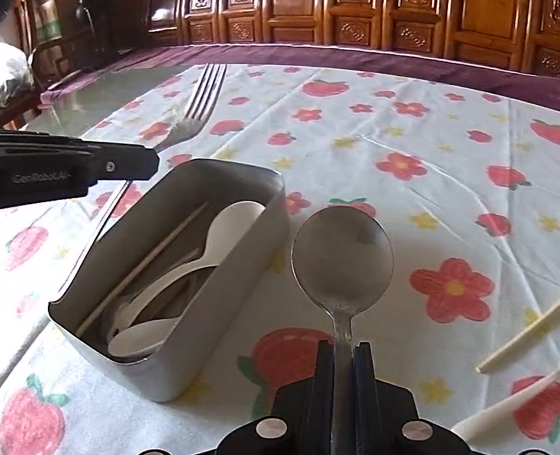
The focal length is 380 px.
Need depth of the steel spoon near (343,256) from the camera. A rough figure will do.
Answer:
around 6 in
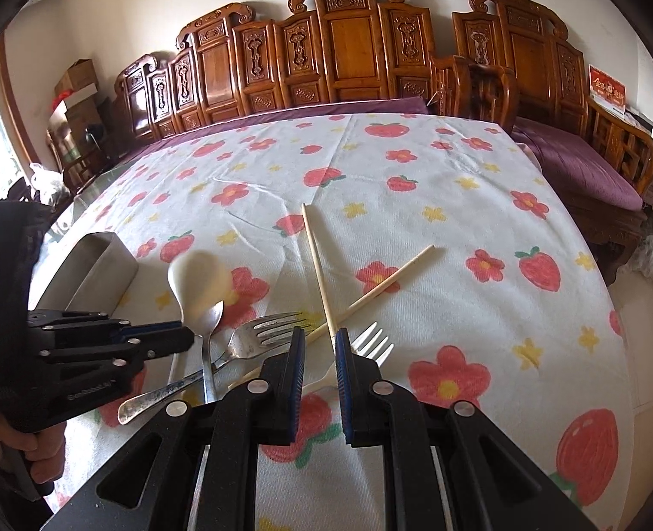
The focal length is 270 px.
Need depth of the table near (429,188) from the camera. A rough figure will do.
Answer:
around 11 in
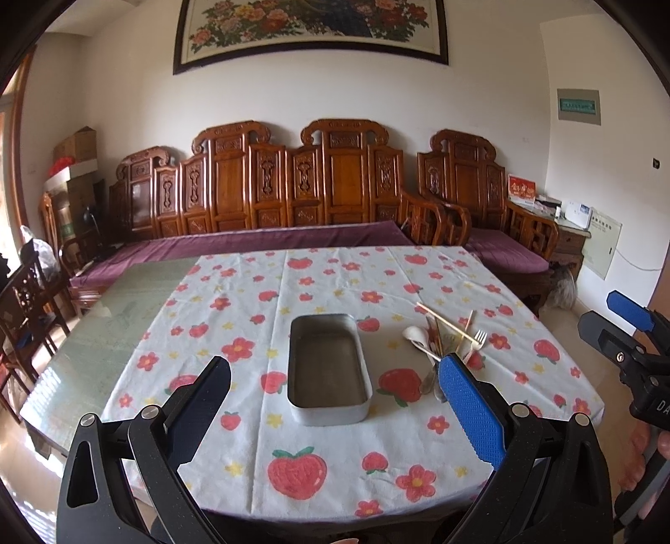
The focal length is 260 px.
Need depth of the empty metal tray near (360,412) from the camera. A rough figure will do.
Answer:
around 13 in
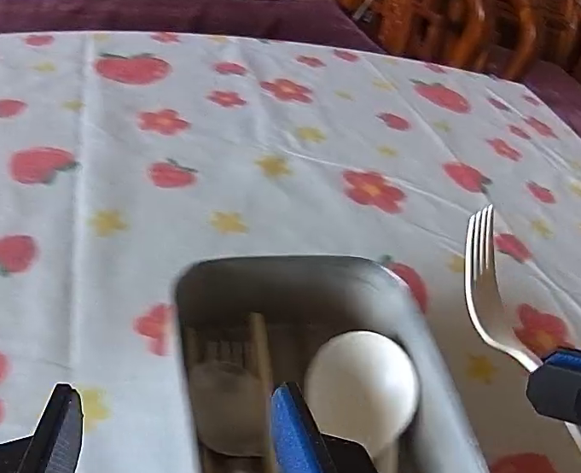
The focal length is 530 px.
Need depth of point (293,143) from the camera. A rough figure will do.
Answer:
around 18 in
